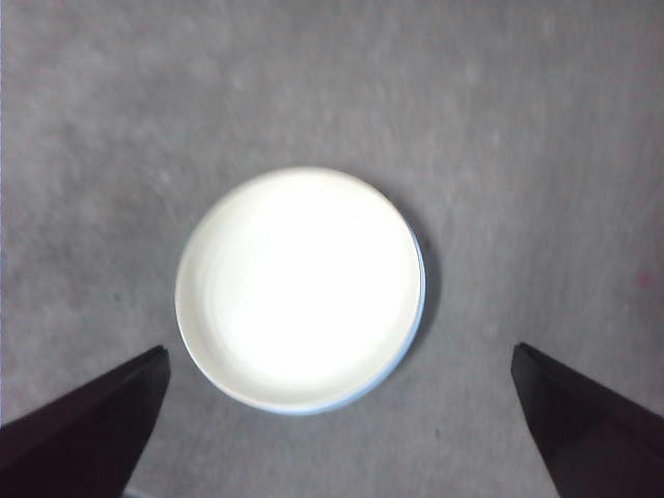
Query: How far ahead of the fingertips, along the approach axis, is the white plate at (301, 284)? (Unit: inches) Digits only.
Result: 10.3
Query: side-to-side offset of the white plate from fingertips
(Unit: inches)
Result: left by 1.3
